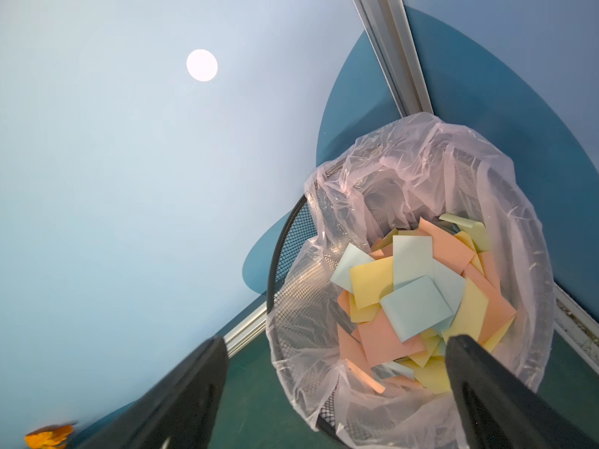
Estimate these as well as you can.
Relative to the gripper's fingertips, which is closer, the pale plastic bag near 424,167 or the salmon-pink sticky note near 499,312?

pale plastic bag

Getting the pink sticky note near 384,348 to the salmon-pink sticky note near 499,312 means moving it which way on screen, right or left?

right

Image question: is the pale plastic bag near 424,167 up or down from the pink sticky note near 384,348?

up

